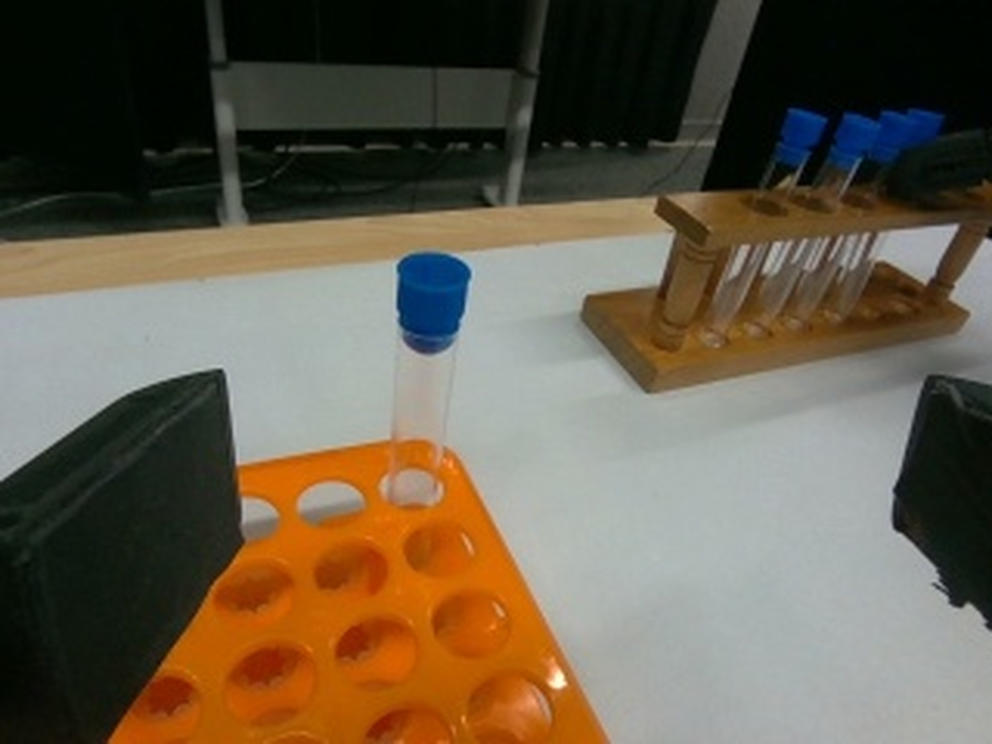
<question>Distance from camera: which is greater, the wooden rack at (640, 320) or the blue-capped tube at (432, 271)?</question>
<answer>wooden rack</answer>
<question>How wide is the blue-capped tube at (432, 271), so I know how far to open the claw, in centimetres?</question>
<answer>1.4</answer>
